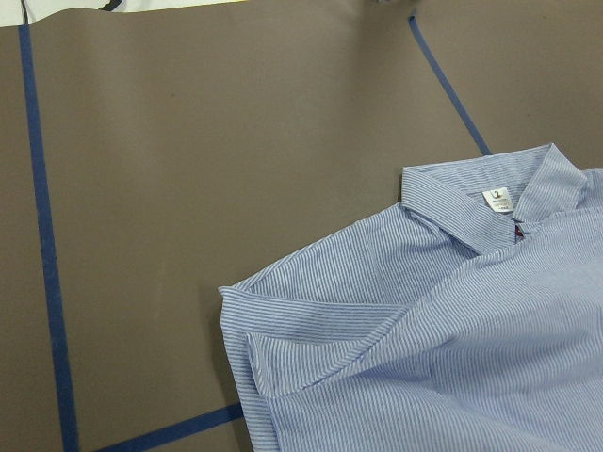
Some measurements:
- Tell me the distance between the surface at x=279, y=159 and the surface at x=308, y=39. (in millimetres) Roughly is fine.
- 158 millimetres
- I need to know which of the surface at x=450, y=32 and the surface at x=18, y=274 is farther from the camera.
- the surface at x=450, y=32
- I want to know how far the surface at x=507, y=325 is from the camera. (in millimetres) Roughly is fine.
- 343 millimetres
- What's farther from the viewpoint: the surface at x=308, y=39 or the surface at x=279, y=159?
- the surface at x=308, y=39
- Give me the range from the camera to the surface at x=240, y=153. (in millimetres) Roughly is fine.
- 388 millimetres
